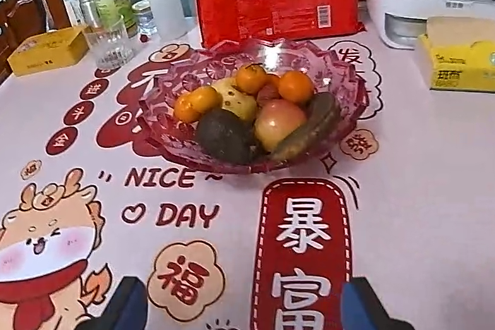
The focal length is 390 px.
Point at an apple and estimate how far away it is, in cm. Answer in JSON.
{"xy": [279, 119], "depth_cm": 42.6}
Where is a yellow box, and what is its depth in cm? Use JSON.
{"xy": [461, 50], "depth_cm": 49.4}
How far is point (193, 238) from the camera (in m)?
0.407
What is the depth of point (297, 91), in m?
0.450
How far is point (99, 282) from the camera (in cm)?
38.1
